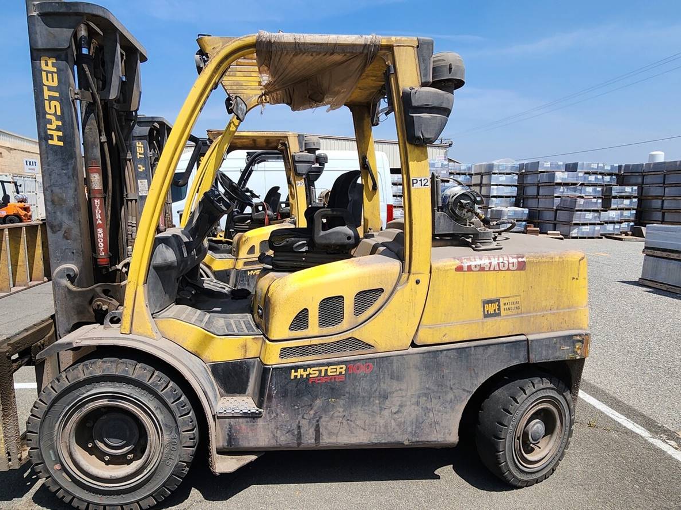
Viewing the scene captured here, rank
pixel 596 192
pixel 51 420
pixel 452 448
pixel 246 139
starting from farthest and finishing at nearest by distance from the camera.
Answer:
pixel 596 192
pixel 246 139
pixel 452 448
pixel 51 420

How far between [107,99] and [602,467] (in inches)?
166

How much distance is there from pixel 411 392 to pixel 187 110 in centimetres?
214

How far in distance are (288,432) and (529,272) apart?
180cm

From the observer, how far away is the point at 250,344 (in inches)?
118

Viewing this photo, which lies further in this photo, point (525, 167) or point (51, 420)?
point (525, 167)

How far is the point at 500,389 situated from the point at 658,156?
68.2 feet

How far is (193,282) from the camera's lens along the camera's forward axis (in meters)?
4.11

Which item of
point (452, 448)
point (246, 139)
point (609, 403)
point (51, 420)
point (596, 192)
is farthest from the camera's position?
point (596, 192)

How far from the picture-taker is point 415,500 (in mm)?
3107

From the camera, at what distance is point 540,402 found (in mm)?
3314

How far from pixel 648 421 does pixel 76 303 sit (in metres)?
4.59

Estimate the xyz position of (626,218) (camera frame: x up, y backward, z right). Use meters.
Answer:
(1.48, -20.59, 11.35)

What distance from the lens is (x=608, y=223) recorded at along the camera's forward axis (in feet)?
65.8

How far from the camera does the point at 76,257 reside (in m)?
3.04

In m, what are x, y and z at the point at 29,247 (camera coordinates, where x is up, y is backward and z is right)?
(0.05, -3.22, -2.15)

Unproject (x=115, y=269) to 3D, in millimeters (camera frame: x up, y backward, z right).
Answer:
(-92, -3070, -1462)

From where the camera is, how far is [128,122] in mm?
3719

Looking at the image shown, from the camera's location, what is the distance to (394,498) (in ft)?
10.2

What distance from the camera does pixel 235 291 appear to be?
441cm

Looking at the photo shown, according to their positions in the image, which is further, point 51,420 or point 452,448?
point 452,448

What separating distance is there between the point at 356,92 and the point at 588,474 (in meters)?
3.23
